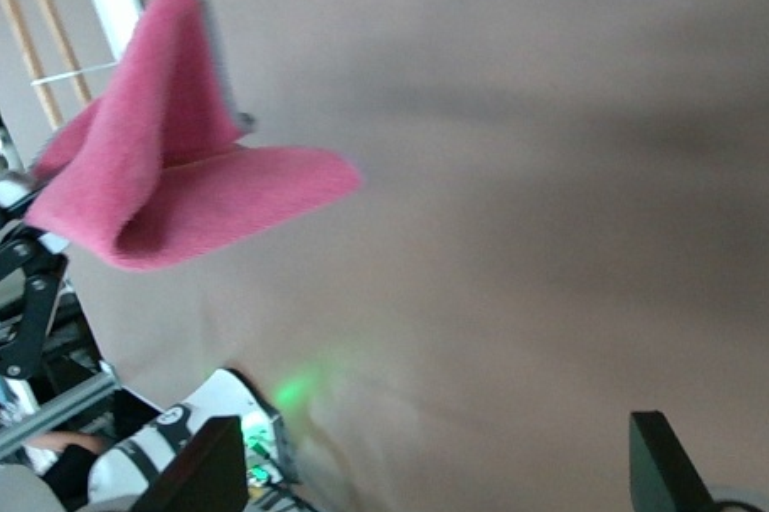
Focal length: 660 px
Prompt: In the image from the wrist camera, what shift lines the gripper up on the cloth at (x=154, y=187) in inches? Digits only. Use signs: + is right and up.
Response: -4.8, 1.8

Prompt: depth of the cloth at (x=154, y=187)
In inches, please. Digits only.
Response: 10.4

